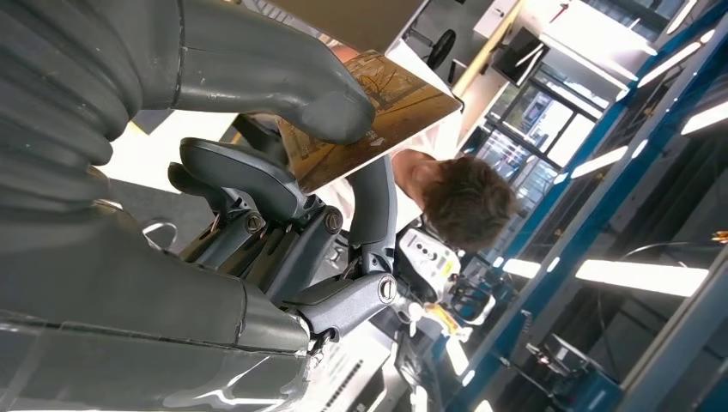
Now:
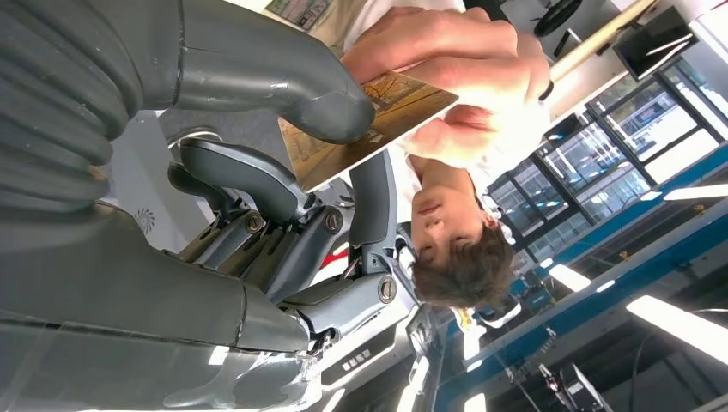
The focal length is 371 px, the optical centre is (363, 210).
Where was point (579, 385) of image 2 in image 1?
[564, 350]
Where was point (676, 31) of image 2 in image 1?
[531, 44]
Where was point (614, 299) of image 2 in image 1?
[564, 274]
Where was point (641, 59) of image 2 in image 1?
[514, 69]
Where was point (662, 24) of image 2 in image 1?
[520, 41]
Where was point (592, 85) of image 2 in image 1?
[486, 99]
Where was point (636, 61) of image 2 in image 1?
[511, 72]
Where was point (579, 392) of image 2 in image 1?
[566, 356]
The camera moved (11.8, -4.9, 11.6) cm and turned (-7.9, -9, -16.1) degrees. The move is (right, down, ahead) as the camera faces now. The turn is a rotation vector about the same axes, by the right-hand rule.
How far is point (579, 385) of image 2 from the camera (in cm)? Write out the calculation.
Same point in image 1: (564, 350)
Lens distortion: small
With the camera's turn undone = (564, 350) rotated by (7.9, 9, 16.1) degrees = (589, 364)
Disparity in y = 364 - 385 = -21 px
Pixels from centre = 364 - 210 = 154 px
Depth = (focal length * move down - pixels from centre * move ahead) / disparity = (371 * (-4.9) - 154 * 11.6) / (-21) = (-1817.9 - 1786.4) / (-21) = -3604.3 / (-21) = 171.6 cm
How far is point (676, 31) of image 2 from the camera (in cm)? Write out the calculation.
Same point in image 1: (531, 44)
Lens distortion: small
With the camera's turn undone = (531, 44) rotated by (7.9, 9, 16.1) degrees = (679, 31)
Disparity in x = 679 - 676 = 3 px, too small to triangulate
Depth by eye: about 208.0 cm
